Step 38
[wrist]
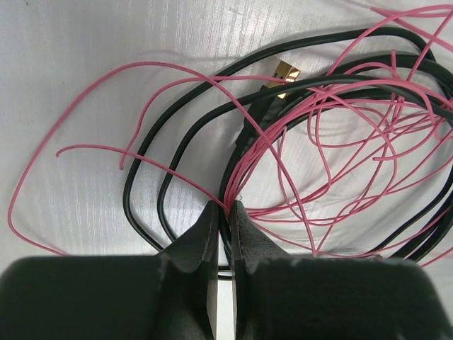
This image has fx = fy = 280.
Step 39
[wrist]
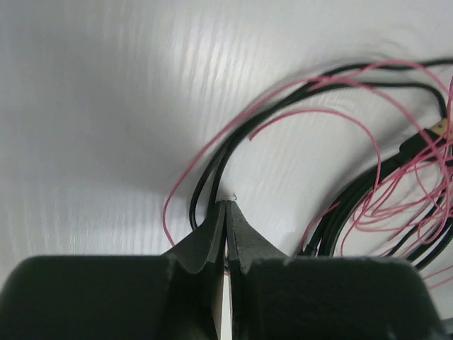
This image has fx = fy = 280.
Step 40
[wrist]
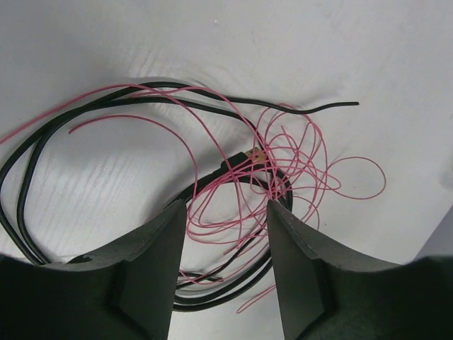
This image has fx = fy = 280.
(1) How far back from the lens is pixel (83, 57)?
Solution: 5.3 in.
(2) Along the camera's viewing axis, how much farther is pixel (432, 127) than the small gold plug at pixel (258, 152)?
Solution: 6.7 in.
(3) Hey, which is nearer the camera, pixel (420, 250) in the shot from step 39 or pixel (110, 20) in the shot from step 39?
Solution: Pixel (110, 20) in the shot from step 39.
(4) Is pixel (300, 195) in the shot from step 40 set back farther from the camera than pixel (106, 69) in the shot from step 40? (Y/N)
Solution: Y.
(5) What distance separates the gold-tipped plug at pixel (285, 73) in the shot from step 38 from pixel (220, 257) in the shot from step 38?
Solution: 4.6 in.
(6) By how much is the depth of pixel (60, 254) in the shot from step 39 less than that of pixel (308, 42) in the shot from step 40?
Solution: 2.7 in.
